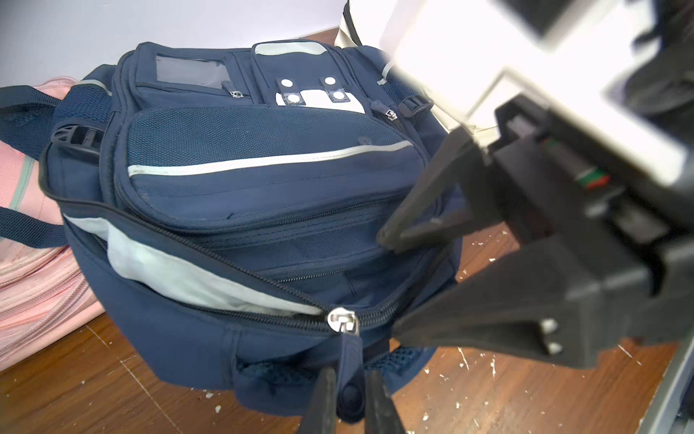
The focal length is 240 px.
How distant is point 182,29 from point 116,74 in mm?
288

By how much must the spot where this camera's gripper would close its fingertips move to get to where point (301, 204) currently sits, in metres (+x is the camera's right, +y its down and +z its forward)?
(-0.027, -0.061, 0.053)

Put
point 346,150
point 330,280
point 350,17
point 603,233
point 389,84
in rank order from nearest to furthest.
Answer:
point 603,233 < point 330,280 < point 346,150 < point 389,84 < point 350,17

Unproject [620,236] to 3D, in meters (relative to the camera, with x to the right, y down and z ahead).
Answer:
(0.073, 0.003, 0.064)

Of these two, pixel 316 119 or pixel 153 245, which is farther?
pixel 316 119

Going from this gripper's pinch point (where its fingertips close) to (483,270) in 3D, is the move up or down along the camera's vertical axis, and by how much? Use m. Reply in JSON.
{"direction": "up", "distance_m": 0.035}

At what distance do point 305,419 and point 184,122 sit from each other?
0.177m

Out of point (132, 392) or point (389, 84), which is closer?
point (132, 392)

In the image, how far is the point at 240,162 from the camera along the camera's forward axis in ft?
0.535

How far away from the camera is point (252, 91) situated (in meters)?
0.226

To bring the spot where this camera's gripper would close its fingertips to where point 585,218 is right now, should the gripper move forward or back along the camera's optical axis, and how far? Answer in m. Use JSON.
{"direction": "back", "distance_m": 0.026}

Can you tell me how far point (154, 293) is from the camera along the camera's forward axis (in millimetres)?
116

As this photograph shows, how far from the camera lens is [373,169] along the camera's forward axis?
178 millimetres

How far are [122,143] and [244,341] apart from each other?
0.452 feet

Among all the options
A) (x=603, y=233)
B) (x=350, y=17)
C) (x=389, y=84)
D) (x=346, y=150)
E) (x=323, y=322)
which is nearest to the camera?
(x=603, y=233)

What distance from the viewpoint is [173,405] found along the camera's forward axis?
186 mm

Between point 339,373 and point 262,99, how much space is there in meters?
0.220

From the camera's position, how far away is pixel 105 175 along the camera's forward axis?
141 millimetres

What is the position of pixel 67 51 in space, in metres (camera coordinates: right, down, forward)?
(-0.396, -0.230, 0.346)

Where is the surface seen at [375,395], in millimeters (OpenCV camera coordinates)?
(9, 49, 74)

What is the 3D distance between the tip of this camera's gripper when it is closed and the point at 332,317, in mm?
20

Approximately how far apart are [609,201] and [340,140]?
0.157m

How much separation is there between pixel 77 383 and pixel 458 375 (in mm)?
308

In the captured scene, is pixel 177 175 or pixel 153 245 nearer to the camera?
pixel 153 245

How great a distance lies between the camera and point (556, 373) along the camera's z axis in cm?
21.6

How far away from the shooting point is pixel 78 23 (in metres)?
0.335

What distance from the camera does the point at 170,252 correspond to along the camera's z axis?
114mm
